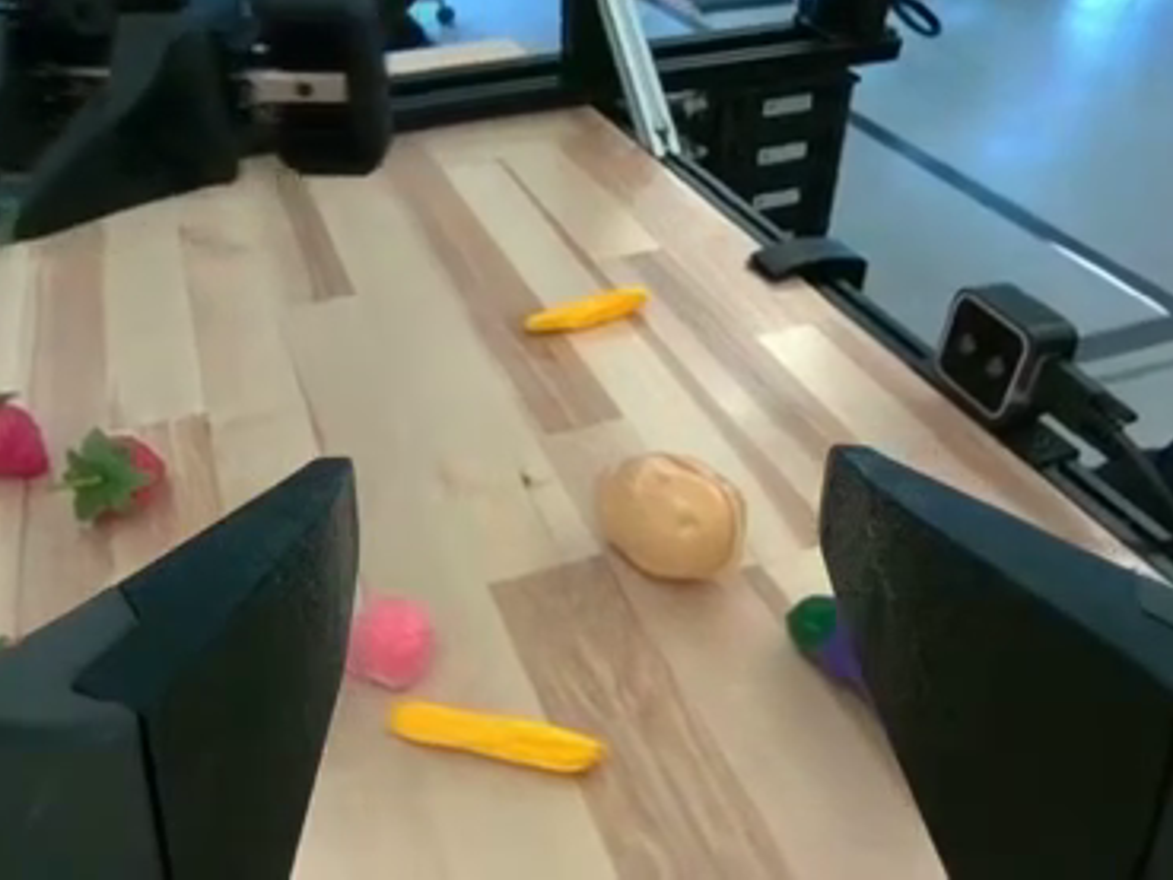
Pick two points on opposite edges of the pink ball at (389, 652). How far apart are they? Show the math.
Real span: about 2.6 cm
Opposite edges: (382, 683), (402, 603)
Span in pixels = sqrt((402 - 382)^2 + (683 - 603)^2) = 82 px
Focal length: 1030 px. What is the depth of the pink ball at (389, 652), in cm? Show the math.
Depth = focal length * real span / span in pixels = 1030 * 2.6 / 82 = 32.7 cm
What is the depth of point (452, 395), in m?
0.481
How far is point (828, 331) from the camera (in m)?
0.519
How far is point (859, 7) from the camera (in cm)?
84.3
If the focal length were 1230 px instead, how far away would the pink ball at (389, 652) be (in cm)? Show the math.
Depth = focal length * real span / span in pixels = 1230 * 2.6 / 82 = 39.0 cm
